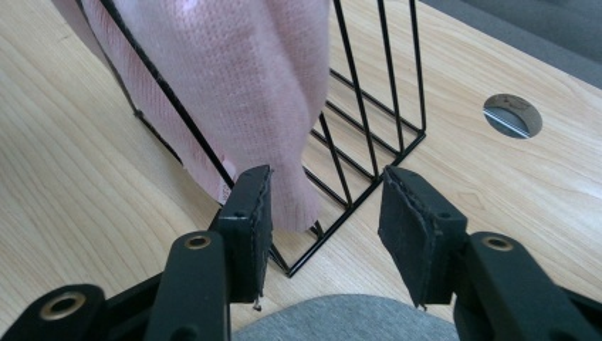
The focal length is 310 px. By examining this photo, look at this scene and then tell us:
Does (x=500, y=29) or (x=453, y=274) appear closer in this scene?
(x=453, y=274)

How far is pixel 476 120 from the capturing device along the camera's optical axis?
0.268 m

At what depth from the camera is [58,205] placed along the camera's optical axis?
0.743 ft

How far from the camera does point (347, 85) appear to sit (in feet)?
0.927

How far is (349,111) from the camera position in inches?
10.57

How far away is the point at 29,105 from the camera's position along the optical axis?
27.1 cm

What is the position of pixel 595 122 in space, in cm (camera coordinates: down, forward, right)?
(-4.2, 26.9, 25.8)

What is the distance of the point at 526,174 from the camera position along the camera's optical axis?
0.798 feet

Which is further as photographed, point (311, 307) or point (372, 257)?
point (372, 257)

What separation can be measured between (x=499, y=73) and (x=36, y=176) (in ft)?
1.353

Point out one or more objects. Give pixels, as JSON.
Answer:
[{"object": "pink beanie", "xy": [243, 73]}]

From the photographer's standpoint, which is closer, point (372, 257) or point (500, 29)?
point (372, 257)

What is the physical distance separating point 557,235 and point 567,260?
1.8cm

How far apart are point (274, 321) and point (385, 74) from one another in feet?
0.760

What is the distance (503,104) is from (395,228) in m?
0.254

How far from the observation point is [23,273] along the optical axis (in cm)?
20.3

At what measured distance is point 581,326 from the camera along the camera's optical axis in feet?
0.154

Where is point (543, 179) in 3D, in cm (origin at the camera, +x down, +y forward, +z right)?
(0.7, 24.1, 19.1)
